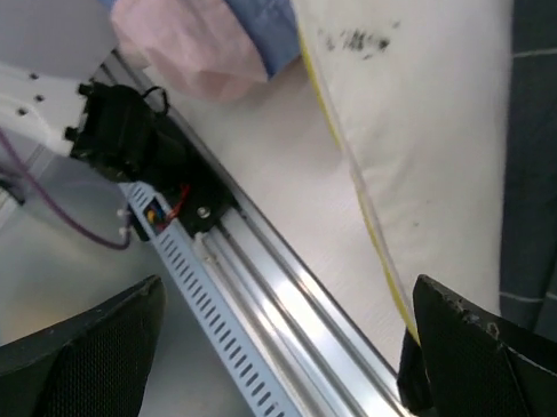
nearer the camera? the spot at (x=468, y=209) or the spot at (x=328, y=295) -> spot at (x=468, y=209)
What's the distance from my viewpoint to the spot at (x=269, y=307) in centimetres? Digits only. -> 44.0
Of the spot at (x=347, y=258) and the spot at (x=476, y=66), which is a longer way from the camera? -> spot at (x=347, y=258)
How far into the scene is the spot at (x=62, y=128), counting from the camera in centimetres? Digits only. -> 42.0
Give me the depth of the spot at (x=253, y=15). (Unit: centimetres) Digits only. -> 39.0
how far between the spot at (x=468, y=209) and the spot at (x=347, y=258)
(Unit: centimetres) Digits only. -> 22.4
